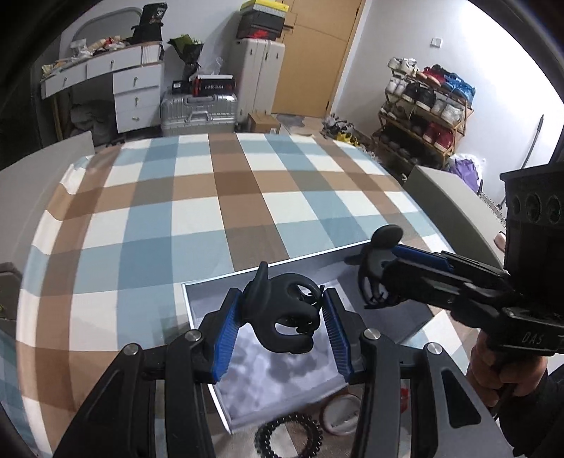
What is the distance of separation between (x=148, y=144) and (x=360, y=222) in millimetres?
432

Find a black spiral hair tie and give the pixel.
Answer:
(289,437)

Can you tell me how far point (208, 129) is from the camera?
1142 mm

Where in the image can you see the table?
[247,197]

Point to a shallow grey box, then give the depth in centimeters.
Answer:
[201,287], 13.6 centimeters

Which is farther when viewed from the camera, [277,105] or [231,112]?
[277,105]

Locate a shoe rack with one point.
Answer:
(423, 116)

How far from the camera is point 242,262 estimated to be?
22.5 centimetres

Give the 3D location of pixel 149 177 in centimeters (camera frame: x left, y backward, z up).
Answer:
(20.9, -28.5, 9.9)

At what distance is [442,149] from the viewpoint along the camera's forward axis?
102.1cm

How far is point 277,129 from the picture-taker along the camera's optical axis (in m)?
1.308

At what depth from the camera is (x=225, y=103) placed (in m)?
1.074

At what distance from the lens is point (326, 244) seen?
269 mm

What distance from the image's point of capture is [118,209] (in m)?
0.232

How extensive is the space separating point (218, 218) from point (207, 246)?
1.80 inches

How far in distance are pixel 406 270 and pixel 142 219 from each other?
0.277 m

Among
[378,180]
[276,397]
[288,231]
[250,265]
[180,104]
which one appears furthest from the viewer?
[180,104]

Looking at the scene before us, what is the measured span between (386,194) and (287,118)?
1901 mm

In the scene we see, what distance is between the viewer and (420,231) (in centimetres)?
34.2

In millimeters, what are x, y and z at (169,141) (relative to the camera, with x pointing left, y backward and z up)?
(234, -372, 206)

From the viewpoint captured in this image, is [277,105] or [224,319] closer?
[224,319]
